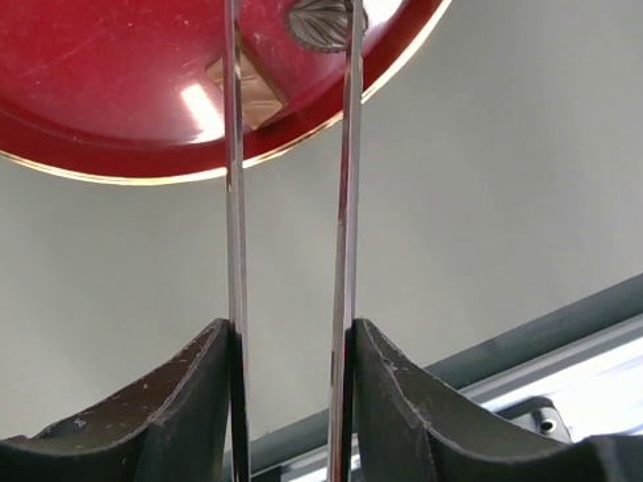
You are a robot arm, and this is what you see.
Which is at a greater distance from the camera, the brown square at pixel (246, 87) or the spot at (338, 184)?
the spot at (338, 184)

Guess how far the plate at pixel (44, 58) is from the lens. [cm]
22.8 cm

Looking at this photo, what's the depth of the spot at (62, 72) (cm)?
23.0 cm

